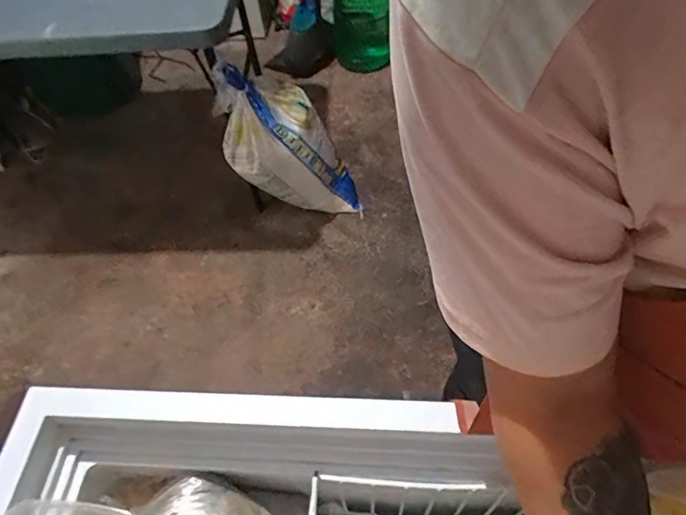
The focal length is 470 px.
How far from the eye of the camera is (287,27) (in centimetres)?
205.9

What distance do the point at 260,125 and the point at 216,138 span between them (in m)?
0.488

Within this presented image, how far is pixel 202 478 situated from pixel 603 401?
426mm

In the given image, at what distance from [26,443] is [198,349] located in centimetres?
85.8

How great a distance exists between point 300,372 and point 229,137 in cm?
67.0

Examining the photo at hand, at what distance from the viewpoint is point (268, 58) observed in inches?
77.27

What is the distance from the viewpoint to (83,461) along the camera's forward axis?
530 millimetres

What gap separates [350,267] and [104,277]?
750 mm

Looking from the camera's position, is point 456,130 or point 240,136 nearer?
point 456,130

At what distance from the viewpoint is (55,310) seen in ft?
4.711

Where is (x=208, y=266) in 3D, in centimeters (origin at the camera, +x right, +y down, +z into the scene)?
(-42.3, 2.7, 148.6)

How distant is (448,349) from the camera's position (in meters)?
1.322

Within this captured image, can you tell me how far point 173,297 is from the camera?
4.637ft

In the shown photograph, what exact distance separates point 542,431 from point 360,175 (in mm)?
1433

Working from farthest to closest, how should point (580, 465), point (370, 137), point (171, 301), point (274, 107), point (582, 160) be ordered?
1. point (370, 137)
2. point (171, 301)
3. point (274, 107)
4. point (580, 465)
5. point (582, 160)

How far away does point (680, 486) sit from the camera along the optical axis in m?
0.411

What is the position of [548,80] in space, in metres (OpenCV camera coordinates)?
(0.073, -0.063, 0.169)

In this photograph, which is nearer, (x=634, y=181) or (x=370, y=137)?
(x=634, y=181)

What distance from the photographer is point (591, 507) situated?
0.291m

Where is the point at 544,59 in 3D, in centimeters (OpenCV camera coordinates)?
(7.1, -6.9, 16.6)

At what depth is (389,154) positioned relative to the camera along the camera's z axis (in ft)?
5.614

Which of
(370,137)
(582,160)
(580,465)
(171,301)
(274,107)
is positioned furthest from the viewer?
(370,137)

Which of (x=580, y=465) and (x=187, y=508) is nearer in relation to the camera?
(x=580, y=465)
